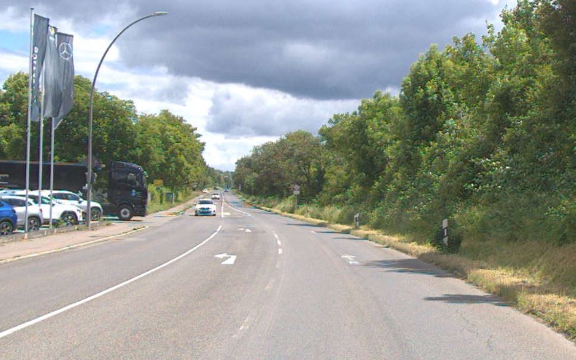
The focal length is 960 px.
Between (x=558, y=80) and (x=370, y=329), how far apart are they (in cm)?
1922

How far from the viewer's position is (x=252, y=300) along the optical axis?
14.7 metres

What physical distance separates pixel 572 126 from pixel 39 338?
15.0m

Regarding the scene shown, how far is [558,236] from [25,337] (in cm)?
1188

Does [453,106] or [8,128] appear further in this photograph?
[8,128]

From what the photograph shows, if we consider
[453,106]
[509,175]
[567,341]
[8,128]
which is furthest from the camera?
[8,128]

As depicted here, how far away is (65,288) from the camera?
17.8 metres

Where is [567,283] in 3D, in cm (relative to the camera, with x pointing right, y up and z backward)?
(460, -162, -1545)

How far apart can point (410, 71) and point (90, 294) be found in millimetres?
38272

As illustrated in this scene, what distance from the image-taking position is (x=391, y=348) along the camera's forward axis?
985cm

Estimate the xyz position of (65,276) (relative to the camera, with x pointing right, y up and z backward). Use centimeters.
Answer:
(-442, -186, -2006)

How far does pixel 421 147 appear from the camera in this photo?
50259 millimetres

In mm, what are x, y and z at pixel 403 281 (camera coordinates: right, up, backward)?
(2208, -1850, -18342)

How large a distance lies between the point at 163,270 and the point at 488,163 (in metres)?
12.7

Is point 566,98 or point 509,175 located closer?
point 566,98

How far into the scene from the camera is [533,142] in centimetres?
2650

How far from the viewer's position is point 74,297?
15.7 meters

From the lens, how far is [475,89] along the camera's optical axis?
4263cm

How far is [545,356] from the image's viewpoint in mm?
9232

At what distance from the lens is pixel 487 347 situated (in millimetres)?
9846

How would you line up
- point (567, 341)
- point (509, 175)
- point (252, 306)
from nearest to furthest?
point (567, 341)
point (252, 306)
point (509, 175)

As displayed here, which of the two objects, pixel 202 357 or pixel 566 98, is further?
pixel 566 98

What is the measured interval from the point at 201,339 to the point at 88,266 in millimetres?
13036
